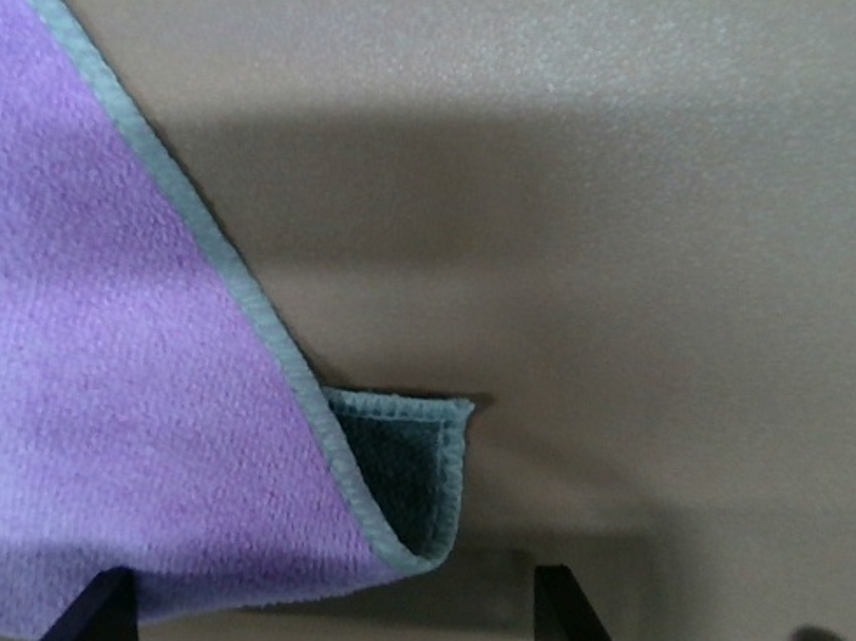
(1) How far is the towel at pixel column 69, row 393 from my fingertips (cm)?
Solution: Roughly 7.5 cm.
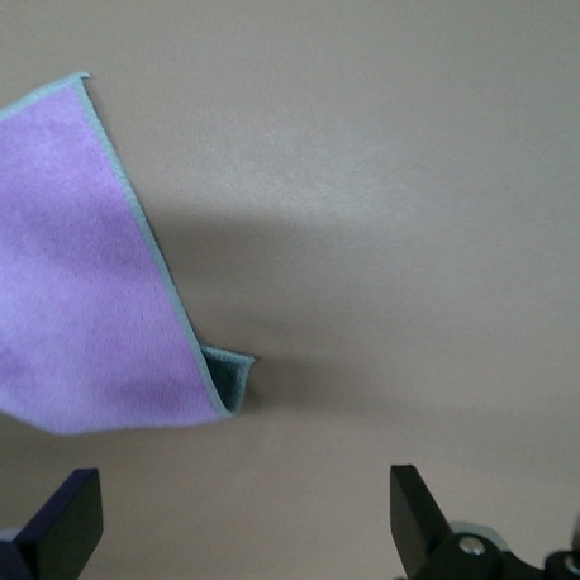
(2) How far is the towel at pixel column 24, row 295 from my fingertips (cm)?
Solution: Roughly 16.7 cm.
